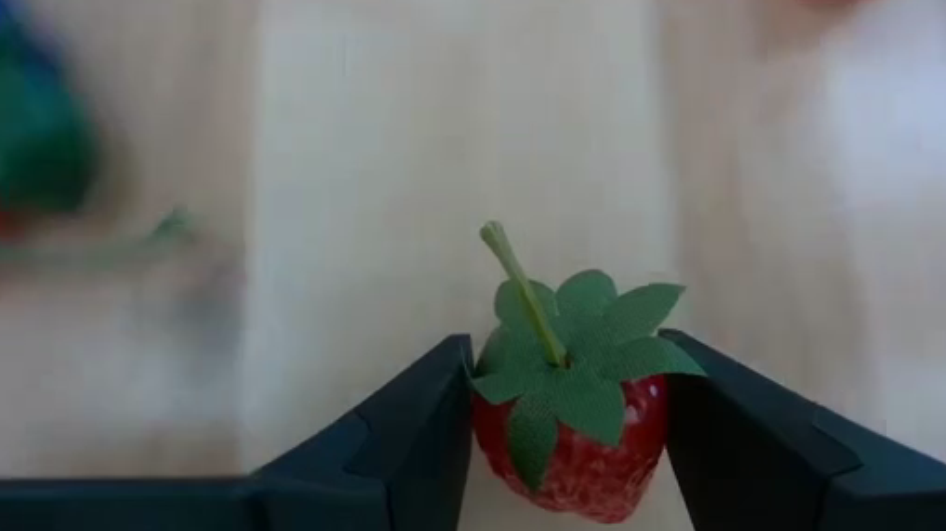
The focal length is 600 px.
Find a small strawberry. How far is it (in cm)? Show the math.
Pixel: (577, 359)
Opposite edges: (524, 497), (601, 272)
Span in pixels = sqrt((601 - 524)^2 + (497 - 272)^2) = 238 px
True span: about 3.7 cm
Distance = focal length * true span / span in pixels = 600 * 3.7 / 238 = 9.3 cm
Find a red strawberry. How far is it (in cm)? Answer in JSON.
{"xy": [601, 474], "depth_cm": 8.4}
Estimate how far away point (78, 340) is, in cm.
10.4
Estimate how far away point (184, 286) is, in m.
0.110
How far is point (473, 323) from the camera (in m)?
0.120
